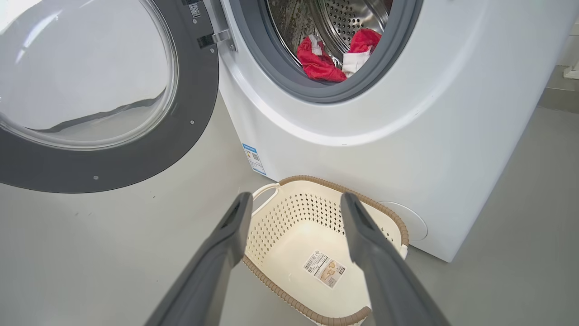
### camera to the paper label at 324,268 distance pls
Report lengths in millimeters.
Somewhere near 470 mm.

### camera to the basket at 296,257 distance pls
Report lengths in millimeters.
Somewhere near 506 mm.

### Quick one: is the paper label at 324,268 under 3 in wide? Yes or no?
yes

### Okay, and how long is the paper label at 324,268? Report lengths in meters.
Around 0.075 m long.

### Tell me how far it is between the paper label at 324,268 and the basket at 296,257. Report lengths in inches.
Around 2.7 in.

